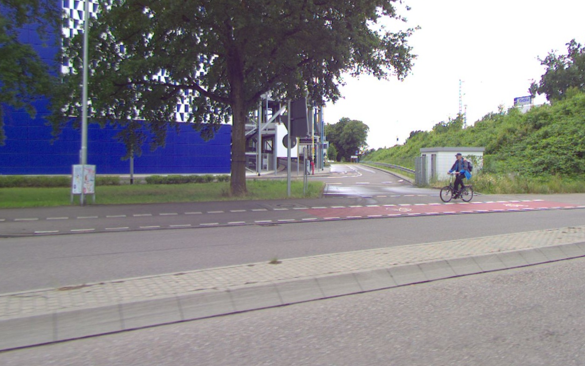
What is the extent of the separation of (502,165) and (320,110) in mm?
28896

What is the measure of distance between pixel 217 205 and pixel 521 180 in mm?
16050

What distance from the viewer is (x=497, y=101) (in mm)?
51915

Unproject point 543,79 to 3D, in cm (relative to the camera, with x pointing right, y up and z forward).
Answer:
(3864, 1530, 6941)

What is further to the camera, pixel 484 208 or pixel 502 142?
pixel 502 142

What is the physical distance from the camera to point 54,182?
24.2 meters

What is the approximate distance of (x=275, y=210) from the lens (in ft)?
44.7

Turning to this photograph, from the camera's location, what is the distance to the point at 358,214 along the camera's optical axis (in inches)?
531

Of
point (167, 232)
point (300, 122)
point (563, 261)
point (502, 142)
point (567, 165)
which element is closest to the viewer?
point (563, 261)

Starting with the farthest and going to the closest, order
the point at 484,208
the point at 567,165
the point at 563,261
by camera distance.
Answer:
the point at 567,165, the point at 484,208, the point at 563,261

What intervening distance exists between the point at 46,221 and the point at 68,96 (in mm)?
9709

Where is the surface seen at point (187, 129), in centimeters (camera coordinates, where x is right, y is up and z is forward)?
(-976, 477, 4213)

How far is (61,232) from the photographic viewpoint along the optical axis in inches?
395

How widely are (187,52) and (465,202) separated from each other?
11446 millimetres

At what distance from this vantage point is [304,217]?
12.7 metres

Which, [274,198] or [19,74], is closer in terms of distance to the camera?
[274,198]

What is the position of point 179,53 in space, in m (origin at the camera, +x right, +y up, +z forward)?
(-4.23, 4.63, 16.83)

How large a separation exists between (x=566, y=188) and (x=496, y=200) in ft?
27.0

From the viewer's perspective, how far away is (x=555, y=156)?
26.4 meters

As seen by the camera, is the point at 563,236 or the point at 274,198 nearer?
the point at 563,236

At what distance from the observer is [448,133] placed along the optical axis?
227 feet

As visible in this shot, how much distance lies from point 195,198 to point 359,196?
6.22 meters

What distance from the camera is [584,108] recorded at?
101ft
